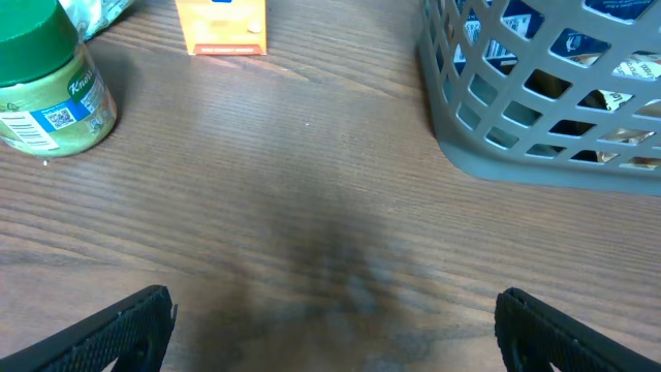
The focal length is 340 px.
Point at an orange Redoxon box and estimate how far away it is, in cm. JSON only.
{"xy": [223, 24], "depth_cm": 27.0}
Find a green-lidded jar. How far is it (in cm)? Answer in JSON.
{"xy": [58, 110], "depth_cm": 19.1}
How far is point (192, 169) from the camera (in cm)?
22.6
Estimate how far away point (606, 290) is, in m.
0.221
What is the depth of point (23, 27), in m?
0.164
